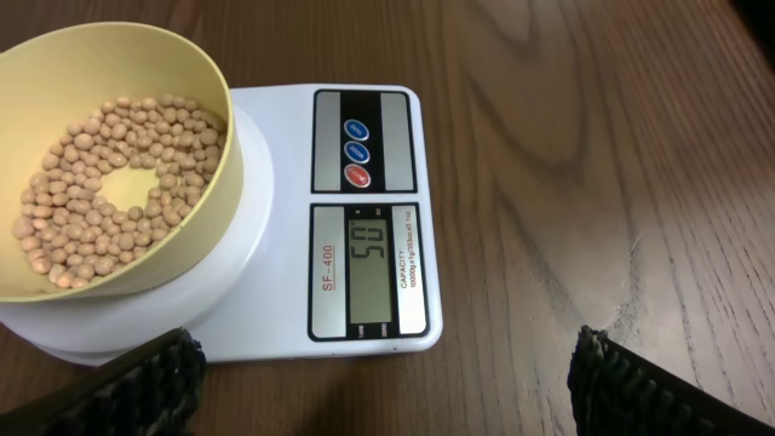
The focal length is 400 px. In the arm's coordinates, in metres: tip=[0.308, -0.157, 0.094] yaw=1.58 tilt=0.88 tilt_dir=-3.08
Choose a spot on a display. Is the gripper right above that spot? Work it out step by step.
Display: at (369, 308)
Where the gripper would land: (401, 375)
Gap right in the image ≈ -0.014 m
Gap up in the image ≈ 0.028 m
Image right, in the arm's axes = (cos(yaw), sin(yaw)) = (cos(1.58), sin(1.58)) = (-0.009, 1.000)
Image up, in the arm's axes = (-sin(yaw), cos(yaw)) = (-1.000, -0.009)
Move = gap right * image right + gap up * image up = -0.014 * (-0.009, 1.000) + 0.028 * (-1.000, -0.009) = (-0.028, -0.014) m
New position = tip + move = (0.308, -0.157) + (-0.028, -0.014) = (0.280, -0.171) m
Distance to move = sqrt((-0.028)^2 + (-0.014)^2) = 0.031 m
Lined up (within 0.02 m)? 0.031 >= 0.02, so no
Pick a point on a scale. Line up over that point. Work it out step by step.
Scale: at (313, 284)
Where the gripper would land: (401, 375)
Gap right in the image ≈ -0.041 m
Gap up in the image ≈ 0.038 m
Image right, in the arm's axes = (cos(yaw), sin(yaw)) = (cos(1.58), sin(1.58)) = (-0.009, 1.000)
Image up, in the arm's axes = (-sin(yaw), cos(yaw)) = (-1.000, -0.009)
Move = gap right * image right + gap up * image up = -0.041 * (-0.009, 1.000) + 0.038 * (-1.000, -0.009) = (-0.038, -0.041) m
New position = tip + move = (0.308, -0.157) + (-0.038, -0.041) = (0.270, -0.198) m
Distance to move = sqrt((-0.038)^2 + (-0.041)^2) = 0.056 m
Already lined up (within 0.02 m)? 0.056 >= 0.02, so no
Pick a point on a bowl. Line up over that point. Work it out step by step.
Bowl: at (95, 62)
Where the gripper would land: (401, 375)
Gap right in the image ≈ -0.138 m
Gap up in the image ≈ 0.129 m
Image right, in the arm's axes = (cos(yaw), sin(yaw)) = (cos(1.58), sin(1.58)) = (-0.009, 1.000)
Image up, in the arm's axes = (-sin(yaw), cos(yaw)) = (-1.000, -0.009)
Move = gap right * image right + gap up * image up = -0.138 * (-0.009, 1.000) + 0.129 * (-1.000, -0.009) = (-0.128, -0.139) m
New position = tip + move = (0.308, -0.157) + (-0.128, -0.139) = (0.180, -0.296) m
Distance to move = sqrt((-0.128)^2 + (-0.139)^2) = 0.189 m
Already lined up (within 0.02 m)? 0.189 >= 0.02, so no
